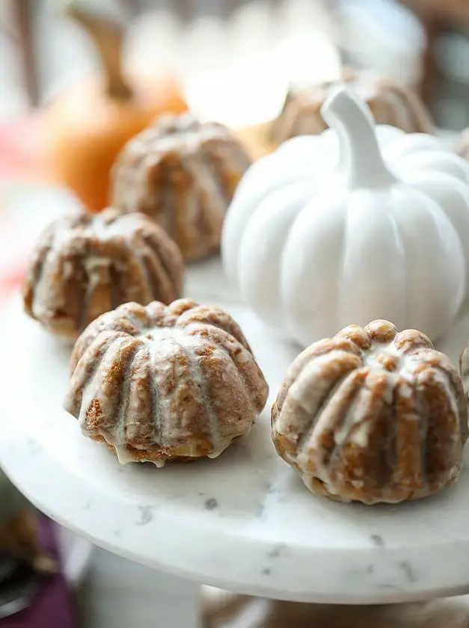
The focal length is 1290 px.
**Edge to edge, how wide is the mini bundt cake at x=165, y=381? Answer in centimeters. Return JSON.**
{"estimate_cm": 6.1}

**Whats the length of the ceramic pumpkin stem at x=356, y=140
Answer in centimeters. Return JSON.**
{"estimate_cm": 3.6}

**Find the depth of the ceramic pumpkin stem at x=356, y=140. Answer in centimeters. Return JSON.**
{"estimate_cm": 44.8}

